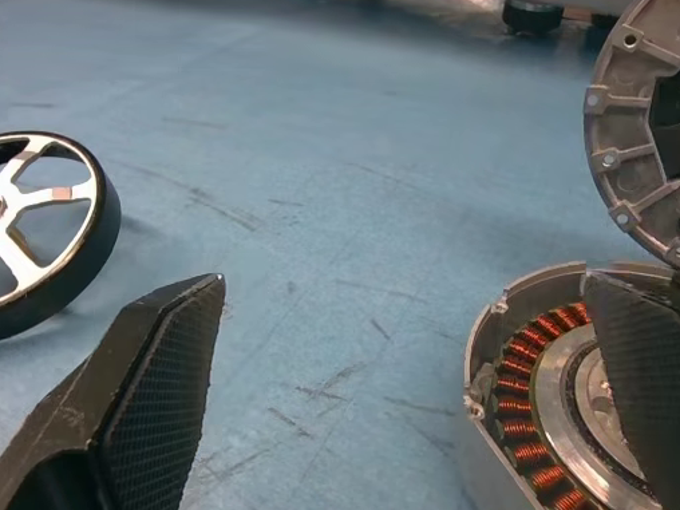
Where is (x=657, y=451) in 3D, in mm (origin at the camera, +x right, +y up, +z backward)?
(48, -30, -80)

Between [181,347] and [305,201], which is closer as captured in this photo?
[181,347]

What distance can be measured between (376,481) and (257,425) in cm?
3.7

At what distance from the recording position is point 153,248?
21.1 cm

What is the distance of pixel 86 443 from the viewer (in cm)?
5.9

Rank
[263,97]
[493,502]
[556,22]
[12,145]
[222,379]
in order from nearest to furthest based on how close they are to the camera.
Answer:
1. [493,502]
2. [222,379]
3. [12,145]
4. [263,97]
5. [556,22]

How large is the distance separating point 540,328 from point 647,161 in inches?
2.19

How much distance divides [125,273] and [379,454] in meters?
0.12

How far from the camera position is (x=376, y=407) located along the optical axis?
0.15m

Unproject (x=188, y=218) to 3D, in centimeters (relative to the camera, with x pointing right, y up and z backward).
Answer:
(-6.5, 1.5, -22.6)

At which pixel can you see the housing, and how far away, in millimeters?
(552, 406), 136 millimeters

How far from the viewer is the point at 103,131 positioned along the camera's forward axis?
11.09 inches

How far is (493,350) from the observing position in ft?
0.51

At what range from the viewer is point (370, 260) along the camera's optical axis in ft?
0.67

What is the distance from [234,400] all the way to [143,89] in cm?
24.0

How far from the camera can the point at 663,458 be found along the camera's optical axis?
0.08 m

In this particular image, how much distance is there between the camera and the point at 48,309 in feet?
0.57

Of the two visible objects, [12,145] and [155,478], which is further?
[12,145]
